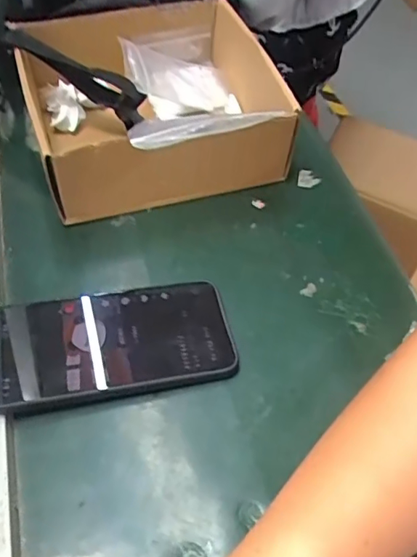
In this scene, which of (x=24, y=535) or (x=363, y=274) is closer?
(x=24, y=535)

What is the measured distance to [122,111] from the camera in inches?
17.99

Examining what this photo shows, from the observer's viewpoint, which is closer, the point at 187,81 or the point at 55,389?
the point at 55,389

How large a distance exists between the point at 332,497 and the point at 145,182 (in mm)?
270

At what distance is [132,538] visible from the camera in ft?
0.954

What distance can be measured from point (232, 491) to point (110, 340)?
4.85 inches

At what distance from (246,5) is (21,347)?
47.8cm

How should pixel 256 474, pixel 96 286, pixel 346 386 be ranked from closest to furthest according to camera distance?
pixel 256 474 < pixel 346 386 < pixel 96 286

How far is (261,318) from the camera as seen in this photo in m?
0.385

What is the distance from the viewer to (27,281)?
15.54 inches

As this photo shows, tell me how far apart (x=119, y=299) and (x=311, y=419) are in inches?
5.96

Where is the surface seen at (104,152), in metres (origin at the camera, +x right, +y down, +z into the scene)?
(-0.075, -0.092, 0.388)

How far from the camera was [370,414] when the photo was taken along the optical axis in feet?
0.945

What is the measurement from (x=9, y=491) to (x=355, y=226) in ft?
1.047

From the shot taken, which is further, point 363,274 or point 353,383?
point 363,274

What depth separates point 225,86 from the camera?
0.525m

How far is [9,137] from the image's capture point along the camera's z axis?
484 millimetres

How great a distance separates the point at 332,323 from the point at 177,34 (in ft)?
1.070

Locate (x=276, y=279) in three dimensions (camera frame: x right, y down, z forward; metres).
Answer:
(0.052, 0.001, 0.409)

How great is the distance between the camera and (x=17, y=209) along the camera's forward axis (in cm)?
43.5

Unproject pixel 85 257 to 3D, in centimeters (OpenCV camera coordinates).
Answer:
(-9.6, -1.7, 41.3)

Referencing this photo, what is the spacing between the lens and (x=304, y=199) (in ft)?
1.506

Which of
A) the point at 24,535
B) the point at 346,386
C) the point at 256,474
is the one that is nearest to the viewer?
the point at 24,535
